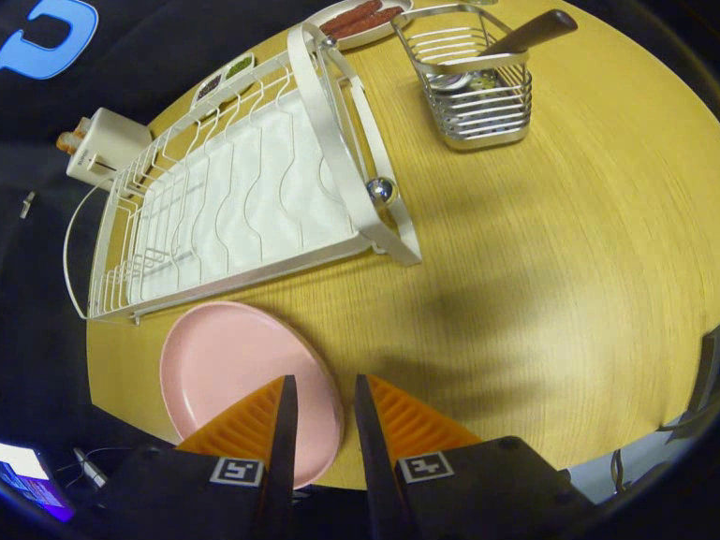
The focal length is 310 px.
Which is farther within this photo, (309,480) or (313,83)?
(309,480)

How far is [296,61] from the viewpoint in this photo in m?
0.11

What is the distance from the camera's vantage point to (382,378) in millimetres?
192

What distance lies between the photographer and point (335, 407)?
0.584 ft

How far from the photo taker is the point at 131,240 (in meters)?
0.40

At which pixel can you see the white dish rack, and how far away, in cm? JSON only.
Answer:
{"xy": [242, 191], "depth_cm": 30.0}

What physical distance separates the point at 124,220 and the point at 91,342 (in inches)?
11.74

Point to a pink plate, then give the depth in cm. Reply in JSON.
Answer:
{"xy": [228, 369], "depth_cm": 23.8}

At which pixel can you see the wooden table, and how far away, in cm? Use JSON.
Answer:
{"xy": [561, 266], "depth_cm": 16.1}

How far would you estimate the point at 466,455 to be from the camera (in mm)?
69

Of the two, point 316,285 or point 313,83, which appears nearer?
point 313,83

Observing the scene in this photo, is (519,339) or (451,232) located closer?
(519,339)

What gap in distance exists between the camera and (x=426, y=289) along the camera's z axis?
0.643ft

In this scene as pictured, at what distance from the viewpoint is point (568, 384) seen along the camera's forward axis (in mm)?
140

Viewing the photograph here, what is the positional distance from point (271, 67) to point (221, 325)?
0.29 meters

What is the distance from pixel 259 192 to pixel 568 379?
31.7 centimetres

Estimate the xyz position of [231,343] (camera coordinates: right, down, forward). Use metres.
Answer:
(-0.108, 0.074, 0.240)

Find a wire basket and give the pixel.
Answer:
[477, 107]

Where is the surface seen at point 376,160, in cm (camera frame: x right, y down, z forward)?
(1.5, -9.8, 22.7)

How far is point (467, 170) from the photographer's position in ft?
0.66

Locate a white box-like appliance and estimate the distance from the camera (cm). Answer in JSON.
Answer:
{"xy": [107, 149], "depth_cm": 35.8}

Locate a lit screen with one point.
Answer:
(8, 462)

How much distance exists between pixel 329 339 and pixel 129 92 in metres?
0.84
